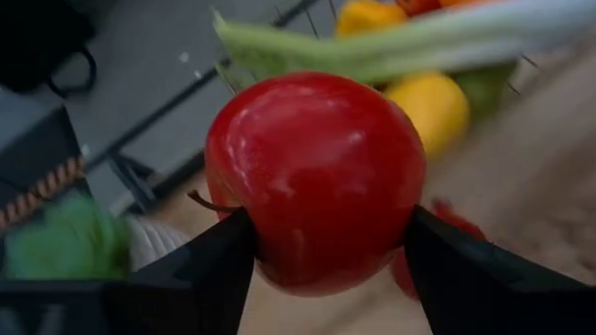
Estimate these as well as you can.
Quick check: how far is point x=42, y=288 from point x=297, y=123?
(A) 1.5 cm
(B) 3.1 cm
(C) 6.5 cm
C
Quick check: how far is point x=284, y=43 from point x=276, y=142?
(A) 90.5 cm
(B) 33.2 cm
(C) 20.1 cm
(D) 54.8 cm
C
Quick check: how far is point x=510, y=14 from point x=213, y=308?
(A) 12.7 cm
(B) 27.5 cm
B
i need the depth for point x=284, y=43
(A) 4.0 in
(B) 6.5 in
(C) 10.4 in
C
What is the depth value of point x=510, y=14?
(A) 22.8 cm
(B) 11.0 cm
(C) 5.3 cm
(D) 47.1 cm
A
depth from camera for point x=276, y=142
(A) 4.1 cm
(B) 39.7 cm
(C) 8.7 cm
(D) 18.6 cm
C
